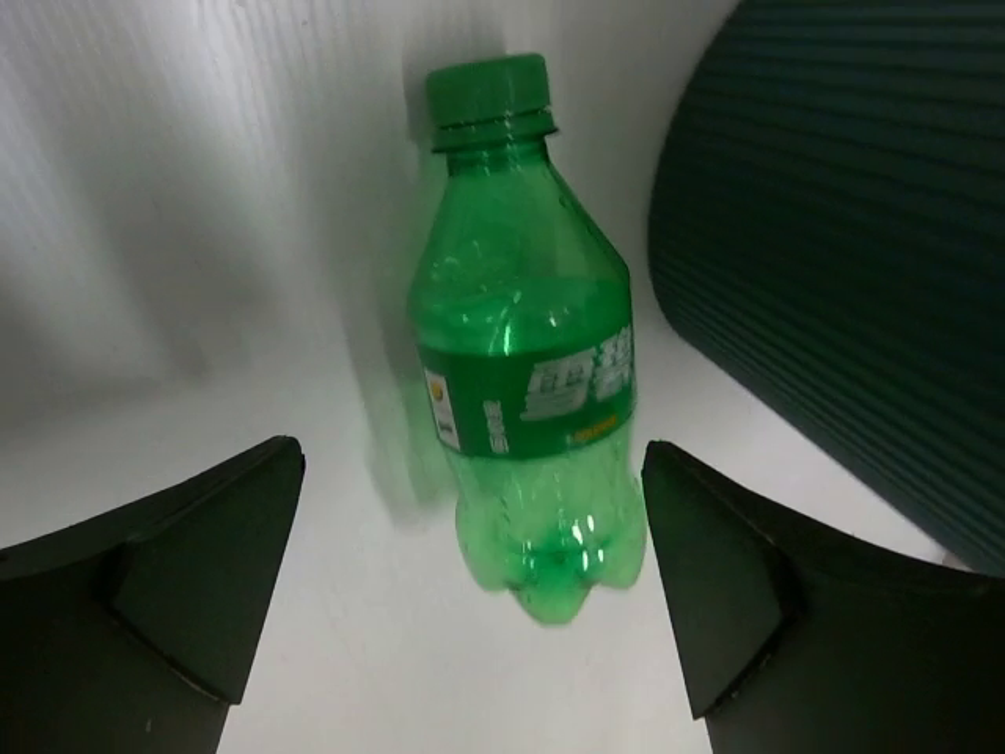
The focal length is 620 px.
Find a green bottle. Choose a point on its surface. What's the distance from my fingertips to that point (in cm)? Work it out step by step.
Where the fingertips would meet: at (468, 452), depth ≈ 14.9 cm
Green bottle: at (526, 344), depth ≈ 14.9 cm
Ahead = object depth - fingertip depth = 14.9 - 14.9 = 0.0 cm
Right of the fingertips ≈ 1.4 cm
Down from the fingertips ≈ -2.6 cm
Total distance = √(ahead² + right² + down²) = √(0.0² + 1.4² + (-2.6)²) = 3.0 cm
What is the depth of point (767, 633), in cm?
8.2
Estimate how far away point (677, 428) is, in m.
0.288
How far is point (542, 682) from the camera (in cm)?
35.4
